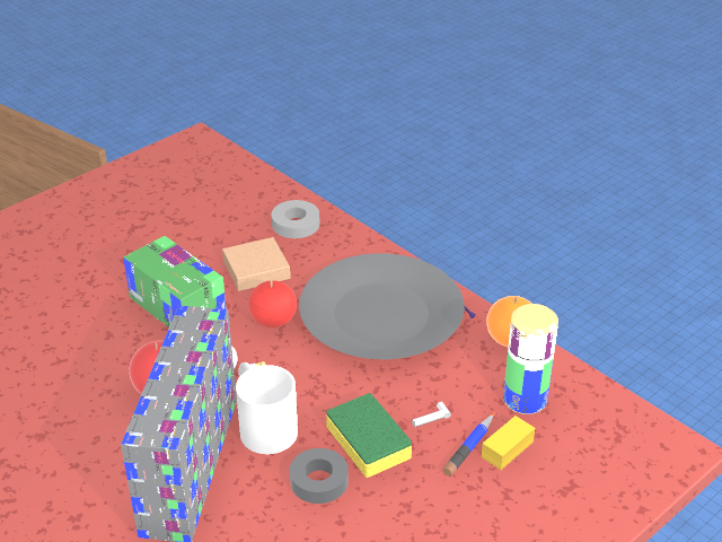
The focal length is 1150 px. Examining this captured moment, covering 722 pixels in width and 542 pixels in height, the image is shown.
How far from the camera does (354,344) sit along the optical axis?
1.46 metres

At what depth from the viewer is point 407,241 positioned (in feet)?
9.76

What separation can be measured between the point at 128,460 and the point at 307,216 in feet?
1.96

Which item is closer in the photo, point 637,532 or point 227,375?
point 637,532

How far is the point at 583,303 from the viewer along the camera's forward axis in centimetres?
277.8

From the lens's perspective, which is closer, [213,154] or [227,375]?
[227,375]

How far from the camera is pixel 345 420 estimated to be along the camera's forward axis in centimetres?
132.7

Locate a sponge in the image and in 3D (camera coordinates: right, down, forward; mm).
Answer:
(369, 435), at (10, 187, 1309)

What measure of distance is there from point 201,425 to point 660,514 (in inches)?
19.97

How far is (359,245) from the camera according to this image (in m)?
1.64

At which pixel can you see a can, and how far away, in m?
(529, 358), 1.314 m

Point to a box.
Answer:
[172,280]

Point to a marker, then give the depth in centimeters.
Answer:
(467, 446), 131.6 centimeters

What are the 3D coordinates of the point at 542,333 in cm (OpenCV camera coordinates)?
(20.3, 7.0, 129.1)

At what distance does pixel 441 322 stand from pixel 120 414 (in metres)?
0.42

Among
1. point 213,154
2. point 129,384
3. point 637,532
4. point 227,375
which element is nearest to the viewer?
point 637,532

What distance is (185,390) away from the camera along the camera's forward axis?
3.932 ft

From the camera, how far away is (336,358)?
1.45m

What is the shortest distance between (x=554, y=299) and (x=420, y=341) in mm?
1385

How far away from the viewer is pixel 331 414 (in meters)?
1.33

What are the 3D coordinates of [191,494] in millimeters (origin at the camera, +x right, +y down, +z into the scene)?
(-178, 233, 1203)
